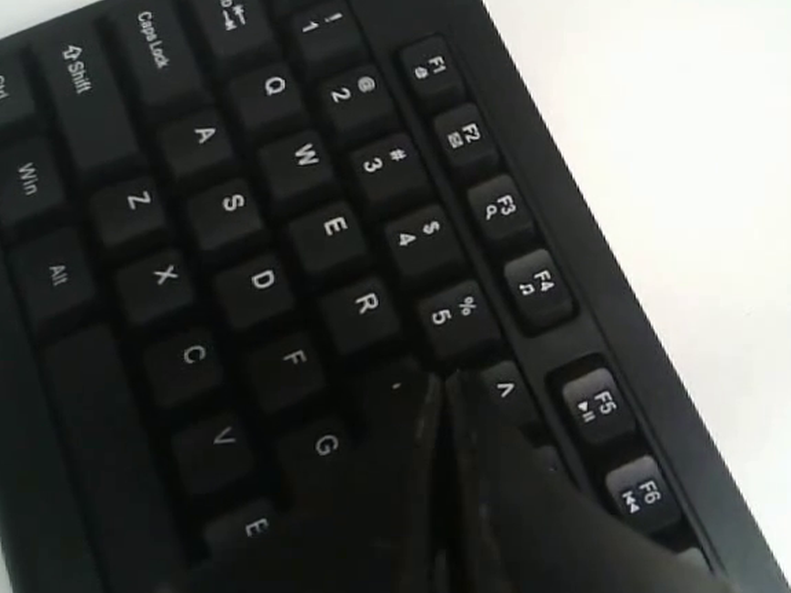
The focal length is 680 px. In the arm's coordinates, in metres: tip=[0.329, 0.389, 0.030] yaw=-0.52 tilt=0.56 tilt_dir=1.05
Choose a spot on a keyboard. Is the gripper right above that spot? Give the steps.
Keyboard: pixel (289, 194)
Going straight down, the gripper lands at: (438, 447)
Offset right in the picture ~ -0.035 m
Offset up in the picture ~ 0.055 m
Picture right, in the arm's axes = (cos(yaw), sin(yaw)) = (cos(-0.52), sin(-0.52)) = (0.868, -0.497)
Picture up, in the arm's axes = (-sin(yaw), cos(yaw)) = (0.497, 0.868)
Move = offset right * picture right + offset up * picture up = -0.035 * (0.868, -0.497) + 0.055 * (0.497, 0.868) = (-0.003, 0.065) m
Target = tip + move = (0.329, 0.389) + (-0.003, 0.065) = (0.326, 0.454) m
Length of the move = sqrt((-0.003)**2 + 0.065**2) = 0.065 m
Lined up (within 0.02 m)? 0.065 >= 0.02, so no
